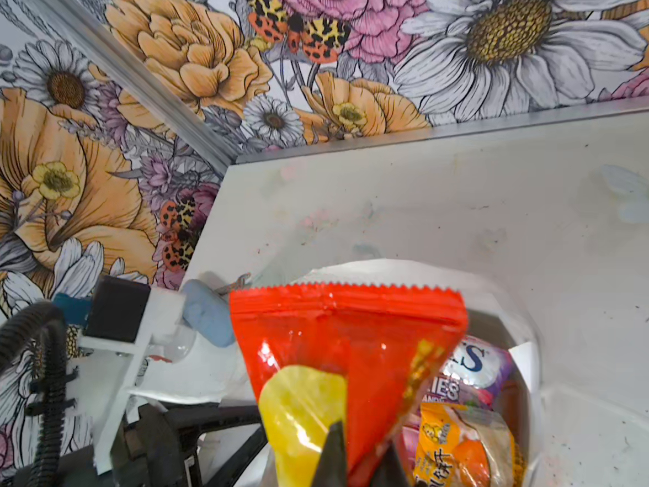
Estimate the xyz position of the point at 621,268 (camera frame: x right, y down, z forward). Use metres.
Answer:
(0.333, 0.026, 0.386)

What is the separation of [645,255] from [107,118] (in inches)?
33.01

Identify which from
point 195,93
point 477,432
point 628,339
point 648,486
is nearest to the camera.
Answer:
point 477,432

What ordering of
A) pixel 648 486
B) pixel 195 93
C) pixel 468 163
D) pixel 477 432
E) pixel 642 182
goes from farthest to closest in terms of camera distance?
pixel 195 93
pixel 468 163
pixel 642 182
pixel 648 486
pixel 477 432

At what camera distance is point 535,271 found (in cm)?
43.2

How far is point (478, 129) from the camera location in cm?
57.3

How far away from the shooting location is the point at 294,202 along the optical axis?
706 millimetres

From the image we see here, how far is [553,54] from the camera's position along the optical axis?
45.6cm

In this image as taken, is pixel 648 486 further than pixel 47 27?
No

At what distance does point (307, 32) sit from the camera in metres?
0.545

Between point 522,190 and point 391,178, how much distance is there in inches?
8.16

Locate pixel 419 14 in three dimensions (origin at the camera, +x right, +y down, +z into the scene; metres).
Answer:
(0.125, -0.278, 0.468)

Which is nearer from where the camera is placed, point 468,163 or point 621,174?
point 621,174

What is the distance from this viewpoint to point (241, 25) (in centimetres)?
57.2

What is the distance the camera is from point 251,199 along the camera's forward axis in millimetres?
774

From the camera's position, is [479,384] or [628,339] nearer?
[479,384]

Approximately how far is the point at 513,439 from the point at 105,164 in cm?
73.8

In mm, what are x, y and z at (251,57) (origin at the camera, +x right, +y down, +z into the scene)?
(-117, -288, 622)

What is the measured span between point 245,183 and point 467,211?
0.481 meters

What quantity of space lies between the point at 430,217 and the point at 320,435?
0.482 meters

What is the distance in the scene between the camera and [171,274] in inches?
32.00

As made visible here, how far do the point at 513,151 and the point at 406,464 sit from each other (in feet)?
1.452

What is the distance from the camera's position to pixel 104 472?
0.207 metres
